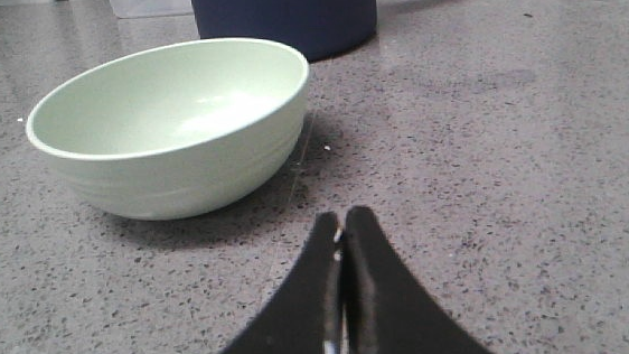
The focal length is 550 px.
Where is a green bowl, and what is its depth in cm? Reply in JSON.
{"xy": [170, 124], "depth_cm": 33.3}
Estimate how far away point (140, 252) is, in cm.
25.1
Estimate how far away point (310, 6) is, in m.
0.418
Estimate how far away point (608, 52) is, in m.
0.399
